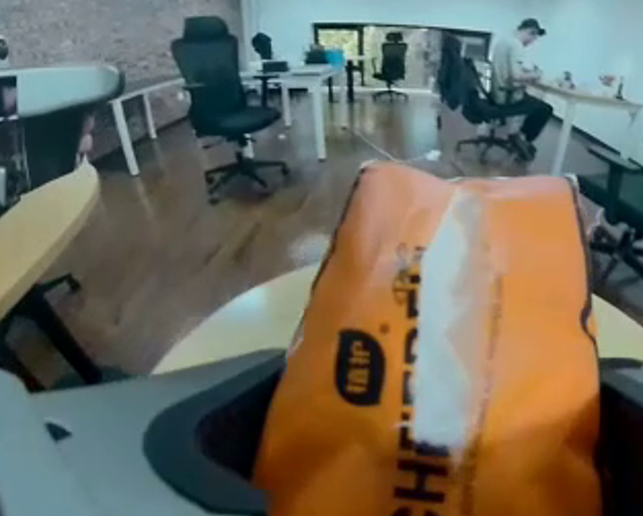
- The spot at [590, 62] or the spot at [428, 25]: which one is nearer the camera?
[a] the spot at [428, 25]
[b] the spot at [590, 62]
- [b] the spot at [590, 62]
- hey which is further back, the spot at [535, 27] or the spot at [537, 3]
[a] the spot at [537, 3]
[b] the spot at [535, 27]
- [a] the spot at [537, 3]
- Distance from the spot at [537, 3] to the spot at [428, 25]?
[a] 1.99 metres
[b] 3.74 metres
- [a] 1.99 metres
- Need depth of the spot at [387, 42] from the camera.
[a] 9.73 metres
[b] 3.14 metres
[c] 4.58 metres
[d] 6.67 metres
- [c] 4.58 metres
- I'm checking: the spot at [403, 105] further than 11 metres from the camera?
[a] Yes
[b] No
- [b] No
